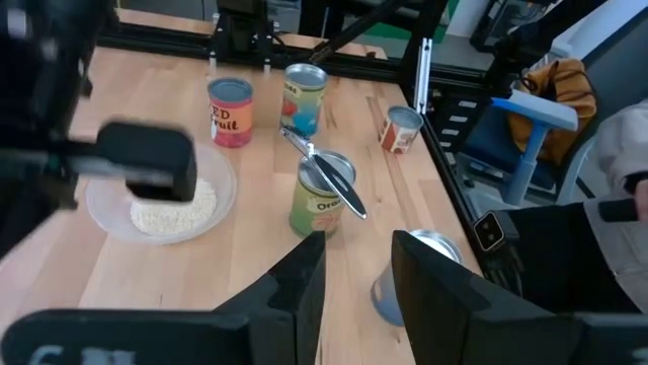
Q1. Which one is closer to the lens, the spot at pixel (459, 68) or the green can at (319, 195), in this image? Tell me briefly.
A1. The green can at (319, 195), I think.

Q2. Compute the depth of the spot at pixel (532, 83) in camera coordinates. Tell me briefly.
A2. Its depth is about 120.5 cm.

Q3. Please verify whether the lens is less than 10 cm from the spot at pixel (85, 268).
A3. Nope

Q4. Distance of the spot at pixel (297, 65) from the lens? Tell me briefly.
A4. That's 52.6 cm.

